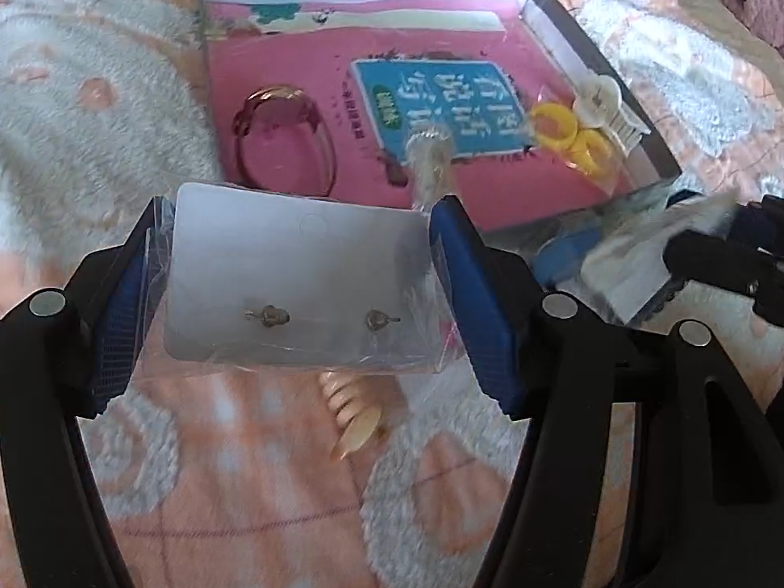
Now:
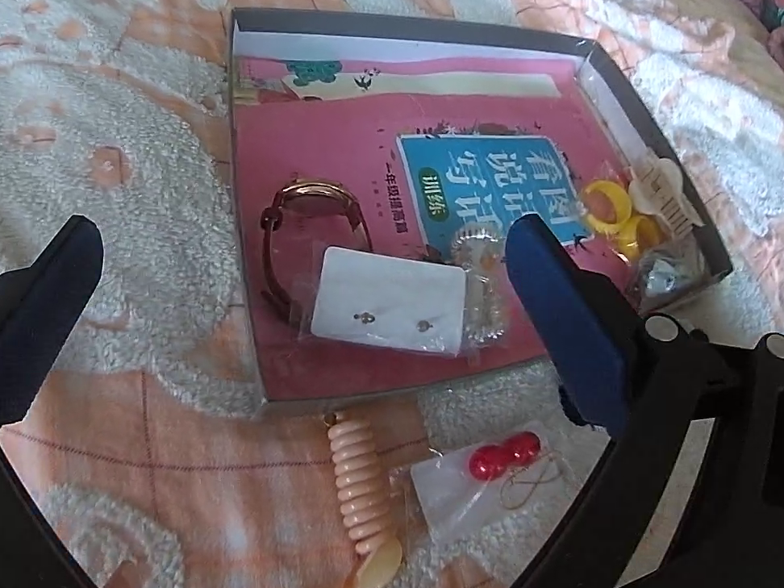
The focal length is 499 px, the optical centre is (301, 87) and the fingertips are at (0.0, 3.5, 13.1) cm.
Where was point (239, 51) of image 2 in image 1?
out of view
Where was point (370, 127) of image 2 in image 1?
[327, 54]
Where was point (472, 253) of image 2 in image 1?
[422, 148]
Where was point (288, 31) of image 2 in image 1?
out of view
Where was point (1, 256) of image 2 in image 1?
[4, 170]
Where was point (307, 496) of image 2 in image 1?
[288, 370]
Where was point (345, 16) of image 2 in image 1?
out of view
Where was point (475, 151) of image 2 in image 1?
[424, 72]
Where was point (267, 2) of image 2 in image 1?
out of view
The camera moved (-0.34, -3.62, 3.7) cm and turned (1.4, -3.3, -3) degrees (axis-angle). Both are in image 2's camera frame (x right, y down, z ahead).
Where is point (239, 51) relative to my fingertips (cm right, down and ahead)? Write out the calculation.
In image 1: out of view, so can't triangulate
Estimated depth ≈ 31.8 cm
Right of the camera = (x - centre x) * depth / focal length = (239 - 301) * 31.8 / 499 = -4.0 cm
Down from the camera = (y - centre y) * depth / focal length = (51 - 87) * 31.8 / 499 = -2.3 cm
Offset = (right, down, depth) - fingertips = (-4.0, -2.3, 31.8) - (0.0, 3.5, 13.1) = (-4.0, -5.8, 18.7) cm
Between the fingers? no
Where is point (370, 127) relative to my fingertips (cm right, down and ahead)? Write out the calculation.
In image 1: (327, 54)
Lens distortion: small
Corrected for the turn = (327, 54) rotated by (-1.4, 3.3, 3) degrees = (357, 68)
Shift in y = 68 - 127 = -59 px
Pixels from centre = 68 - 87 = -19 px
Depth = (focal length * move down - pixels from centre * move ahead) / shift = (499 * (-3.62) - (-19) * 3.7) / (-59) = (-1806.38 - (-70.3)) / (-59) = -1736.08 / (-59) = 29.4 cm
Right of the camera = (x - centre x) * depth / focal length = (370 - 301) * 29.4 / 499 = 4.1 cm
Down from the camera = (y - centre y) * depth / focal length = (127 - 87) * 29.4 / 499 = 2.4 cm
Offset = (right, down, depth) - fingertips = (4.1, 2.4, 29.4) - (0.0, 3.5, 13.1) = (4.1, -1.1, 16.3) cm
Between the fingers? no
